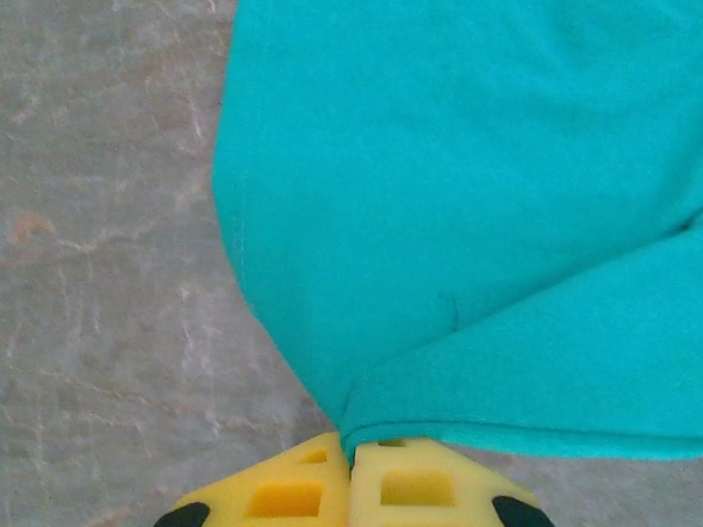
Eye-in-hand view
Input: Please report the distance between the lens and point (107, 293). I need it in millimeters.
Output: 204 mm.
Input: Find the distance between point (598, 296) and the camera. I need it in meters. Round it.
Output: 0.18 m.
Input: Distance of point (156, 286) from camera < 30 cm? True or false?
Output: True.
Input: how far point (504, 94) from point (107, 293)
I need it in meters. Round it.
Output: 0.20 m.
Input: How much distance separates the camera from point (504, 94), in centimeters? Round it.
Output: 21 cm.
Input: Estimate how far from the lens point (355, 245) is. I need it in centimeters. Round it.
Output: 20 cm.
